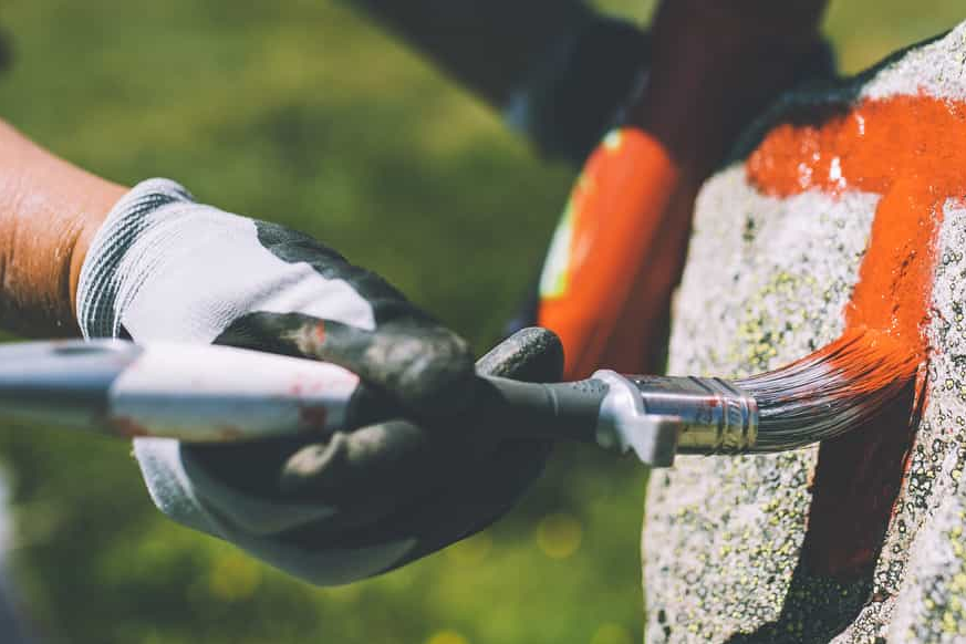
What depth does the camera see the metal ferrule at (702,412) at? 0.353 meters.
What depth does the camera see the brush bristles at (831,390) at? 0.376 meters.
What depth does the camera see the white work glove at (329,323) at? 0.337 meters.
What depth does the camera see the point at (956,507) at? 0.361 meters.
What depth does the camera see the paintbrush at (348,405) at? 0.326 meters.
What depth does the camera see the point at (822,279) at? 0.431 meters.
